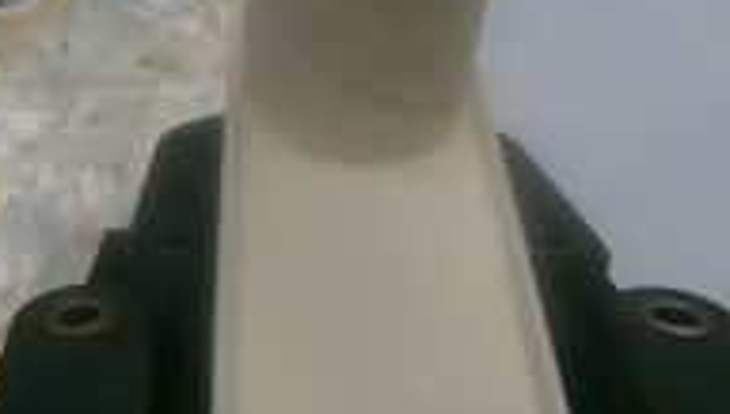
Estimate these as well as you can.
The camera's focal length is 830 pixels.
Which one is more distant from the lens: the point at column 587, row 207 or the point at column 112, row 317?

the point at column 587, row 207

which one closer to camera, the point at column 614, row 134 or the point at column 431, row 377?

the point at column 431, row 377

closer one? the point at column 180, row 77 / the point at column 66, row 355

the point at column 66, row 355

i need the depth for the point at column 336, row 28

roughly 3.4 inches

